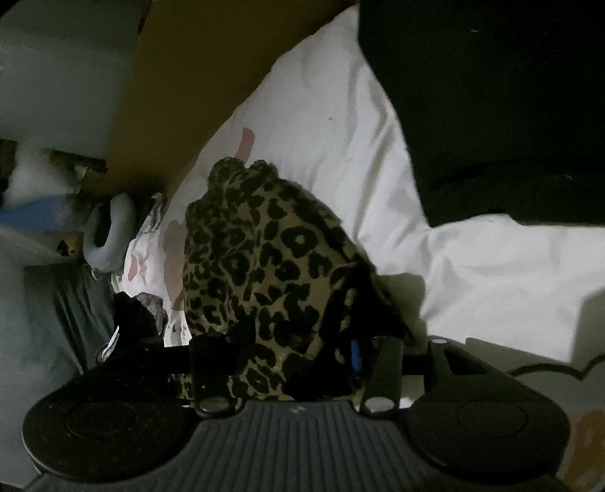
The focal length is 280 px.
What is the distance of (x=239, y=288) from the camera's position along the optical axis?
0.786 ft

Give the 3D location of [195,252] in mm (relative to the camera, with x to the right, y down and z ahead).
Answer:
(-114, -6, 300)

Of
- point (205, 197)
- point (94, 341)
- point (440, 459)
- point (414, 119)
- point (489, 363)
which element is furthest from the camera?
point (94, 341)

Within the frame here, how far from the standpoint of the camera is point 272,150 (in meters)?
0.297

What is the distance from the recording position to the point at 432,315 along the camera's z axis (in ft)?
0.483

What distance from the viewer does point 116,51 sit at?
1.170 ft

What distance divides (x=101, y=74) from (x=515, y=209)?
2.224ft

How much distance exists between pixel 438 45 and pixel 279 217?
0.164m

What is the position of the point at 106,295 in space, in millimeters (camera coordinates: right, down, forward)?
(-671, 132, 823)

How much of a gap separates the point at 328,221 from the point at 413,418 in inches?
6.61

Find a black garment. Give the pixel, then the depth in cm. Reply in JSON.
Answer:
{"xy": [491, 106], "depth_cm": 10.3}

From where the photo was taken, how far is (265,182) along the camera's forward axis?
0.755 ft

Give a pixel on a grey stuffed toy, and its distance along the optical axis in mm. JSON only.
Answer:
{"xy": [109, 231], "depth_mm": 802}

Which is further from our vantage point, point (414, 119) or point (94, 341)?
point (94, 341)

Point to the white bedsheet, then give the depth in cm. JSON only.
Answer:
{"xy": [340, 113], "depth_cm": 22.1}

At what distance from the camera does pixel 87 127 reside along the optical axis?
52.9 cm

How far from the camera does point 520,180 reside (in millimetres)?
103

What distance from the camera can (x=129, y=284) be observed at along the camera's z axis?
72.5 centimetres

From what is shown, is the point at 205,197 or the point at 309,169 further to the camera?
the point at 205,197

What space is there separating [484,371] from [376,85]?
8.46 inches
